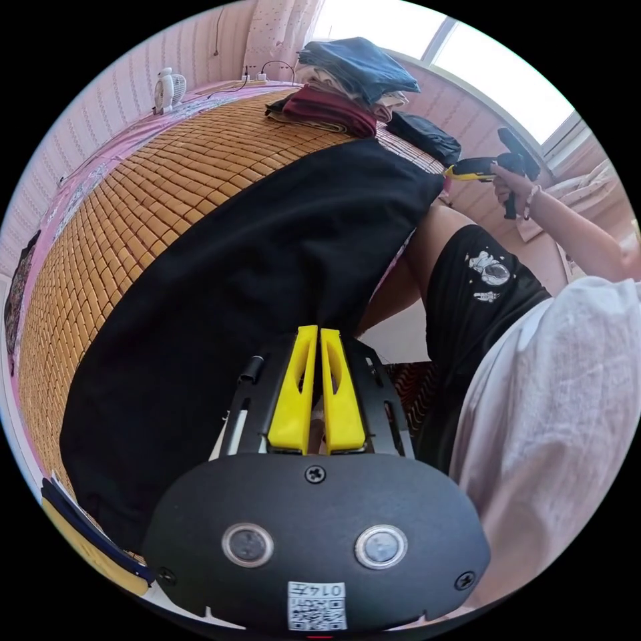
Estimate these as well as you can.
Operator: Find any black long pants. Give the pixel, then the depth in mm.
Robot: <267, 268>, 213 mm
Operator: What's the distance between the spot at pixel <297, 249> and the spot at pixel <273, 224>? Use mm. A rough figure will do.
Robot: 51 mm.
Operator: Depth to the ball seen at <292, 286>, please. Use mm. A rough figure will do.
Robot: No ball in view.
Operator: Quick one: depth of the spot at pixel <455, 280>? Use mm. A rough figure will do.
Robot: 244 mm.
